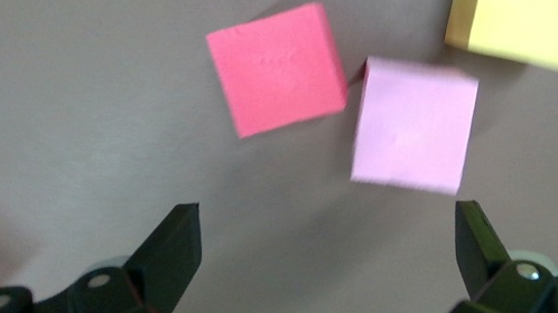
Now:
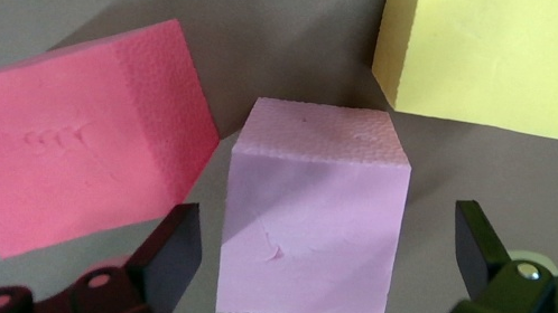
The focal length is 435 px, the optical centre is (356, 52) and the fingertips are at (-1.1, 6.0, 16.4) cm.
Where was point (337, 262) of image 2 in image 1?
[430, 144]
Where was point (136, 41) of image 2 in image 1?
[319, 7]
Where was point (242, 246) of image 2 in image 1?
[372, 134]
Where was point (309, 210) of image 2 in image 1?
[414, 111]
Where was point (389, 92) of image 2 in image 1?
[463, 37]
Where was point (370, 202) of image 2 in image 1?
[452, 106]
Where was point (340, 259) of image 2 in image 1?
[432, 142]
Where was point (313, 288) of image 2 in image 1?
[414, 161]
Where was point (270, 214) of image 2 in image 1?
[391, 112]
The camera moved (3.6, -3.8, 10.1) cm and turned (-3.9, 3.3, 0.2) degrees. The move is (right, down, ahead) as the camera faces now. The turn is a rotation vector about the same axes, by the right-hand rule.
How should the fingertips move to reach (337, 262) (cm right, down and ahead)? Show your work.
In image 1: (430, 144)
Lens distortion: small
With the camera's turn undone = (430, 144) rotated by (3.9, -3.3, -0.2) degrees = (404, 113)
Parallax in y = 113 - 262 = -149 px
Pixels from centre = 113 - 52 = 61 px
Depth = (focal length * move down - pixels from centre * move ahead) / parallax = (435 * (-3.8) - 61 * 10.1) / (-149) = (-1653 - 616.1) / (-149) = -2269.1 / (-149) = 15.2 cm
Right of the camera = (x - centre x) * depth / focal length = (337 - 356) * 15.2 / 435 = -0.7 cm
Down from the camera = (y - centre y) * depth / focal length = (262 - 52) * 15.2 / 435 = 7.3 cm
From the fingertips = (right, down, depth) - fingertips = (-0.7, 7.3, 15.2) - (-1.1, 6.0, 16.4) = (0.4, 1.3, -1.2) cm
Would closing now pinch that exact spot? maybe
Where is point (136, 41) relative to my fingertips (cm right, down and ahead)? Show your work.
In image 1: (319, 7)
Lens distortion: small
With the camera's turn undone = (319, 7) rotated by (3.9, -3.3, -0.2) degrees = (293, -23)
Parallax in x = 293 - 136 = 157 px
Pixels from centre = 293 - 356 = -63 px
Depth = (focal length * move right - pixels from centre * move ahead) / parallax = (435 * 3.6 - (-63) * 10.1) / 157 = (1566 - (-636.3)) / 157 = 2202.3 / 157 = 14.0 cm
Right of the camera = (x - centre x) * depth / focal length = (136 - 356) * 14.0 / 435 = -7.1 cm
Down from the camera = (y - centre y) * depth / focal length = (41 - 52) * 14.0 / 435 = -0.4 cm
From the fingertips = (right, down, depth) - fingertips = (-7.1, -0.4, 14.0) - (-1.1, 6.0, 16.4) = (-6.0, -6.4, -2.4) cm
Would closing now pinch that exact spot? no
